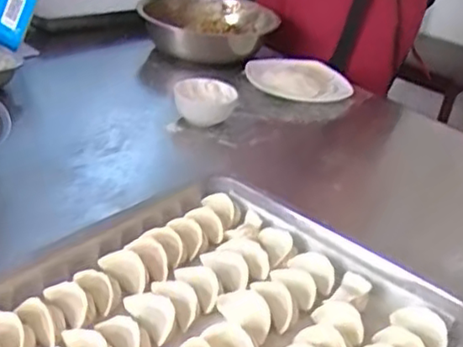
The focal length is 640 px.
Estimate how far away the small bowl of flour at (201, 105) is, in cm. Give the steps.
Endpoints: (173, 96), (239, 97)
Physical size ≈ 10.8 cm
Size in pixels = √((239 - 173)² + (97 - 96)²) = 66 px
Depth = focal length · physical size / size in pixels = 640 · 10.8 / 66 = 104.7 cm
